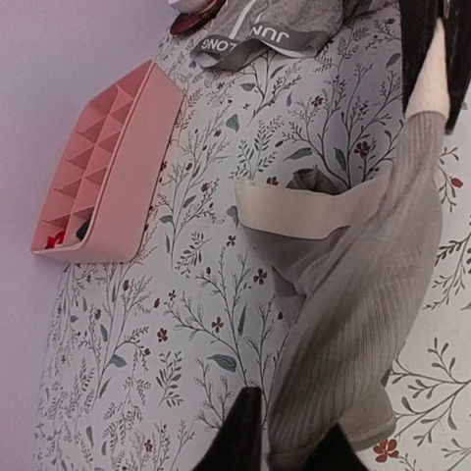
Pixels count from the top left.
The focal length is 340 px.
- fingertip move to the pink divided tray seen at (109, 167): Left: 204 millimeters, up: 1 millimeter and forward: 293 millimeters.
